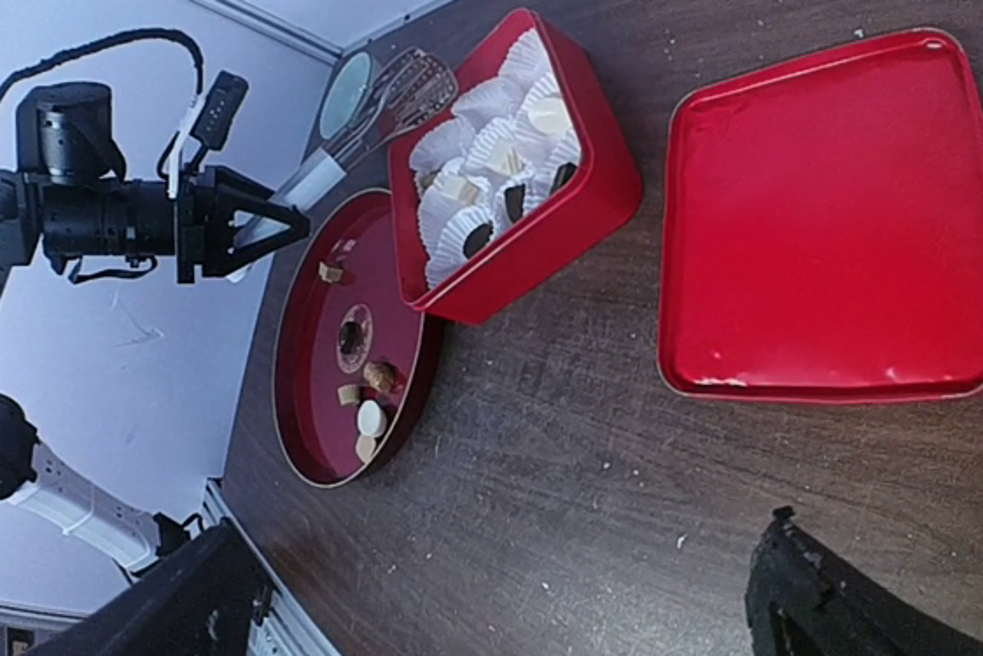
**Question:** Quick sanity check: is the red box seen at [599, 200] closer than 0.64m to the end effector tips? True or false?
**Answer:** True

